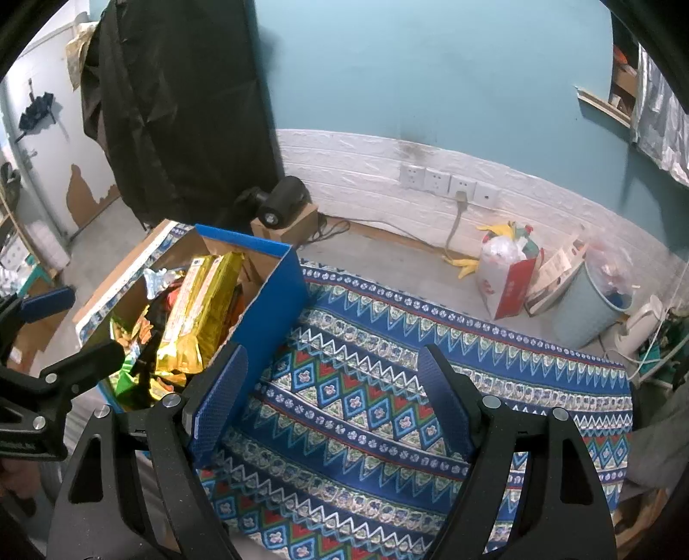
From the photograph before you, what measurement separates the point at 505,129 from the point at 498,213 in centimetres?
28.2

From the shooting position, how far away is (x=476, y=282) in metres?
0.866

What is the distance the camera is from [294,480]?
0.244m

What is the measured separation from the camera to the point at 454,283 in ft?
2.883

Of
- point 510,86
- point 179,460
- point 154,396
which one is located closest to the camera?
point 179,460

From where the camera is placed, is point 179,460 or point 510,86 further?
point 510,86

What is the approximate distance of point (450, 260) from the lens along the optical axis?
93.3 cm

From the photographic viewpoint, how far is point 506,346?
1.054 feet

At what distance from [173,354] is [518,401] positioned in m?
0.446

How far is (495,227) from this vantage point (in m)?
0.682

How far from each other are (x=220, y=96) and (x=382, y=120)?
1.715 feet

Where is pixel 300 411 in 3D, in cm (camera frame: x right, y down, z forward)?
(-4.1, 16.4, 29.9)

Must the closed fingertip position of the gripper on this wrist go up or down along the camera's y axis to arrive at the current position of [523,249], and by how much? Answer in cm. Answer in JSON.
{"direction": "up", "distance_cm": 12.5}

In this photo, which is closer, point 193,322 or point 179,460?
point 179,460

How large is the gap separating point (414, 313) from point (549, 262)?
670 millimetres

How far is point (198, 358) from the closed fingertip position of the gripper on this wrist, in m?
0.167

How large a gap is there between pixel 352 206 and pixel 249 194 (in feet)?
1.332

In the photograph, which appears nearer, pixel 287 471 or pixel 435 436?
pixel 287 471

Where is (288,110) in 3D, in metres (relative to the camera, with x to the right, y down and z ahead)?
(-0.165, -0.623, 0.832)

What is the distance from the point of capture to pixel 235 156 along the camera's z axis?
0.812 metres

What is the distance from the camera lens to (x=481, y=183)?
0.700 meters

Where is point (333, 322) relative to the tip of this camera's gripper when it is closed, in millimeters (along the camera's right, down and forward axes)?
(-1, 24, 247)

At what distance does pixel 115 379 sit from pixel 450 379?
394 millimetres

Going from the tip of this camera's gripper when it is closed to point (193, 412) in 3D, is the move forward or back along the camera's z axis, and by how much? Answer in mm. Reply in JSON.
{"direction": "back", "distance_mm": 63}

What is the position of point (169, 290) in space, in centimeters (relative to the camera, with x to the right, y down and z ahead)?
(-26.4, 1.8, 36.9)

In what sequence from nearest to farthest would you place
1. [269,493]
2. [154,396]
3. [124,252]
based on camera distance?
[269,493] < [154,396] < [124,252]

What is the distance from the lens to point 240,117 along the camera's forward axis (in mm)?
743
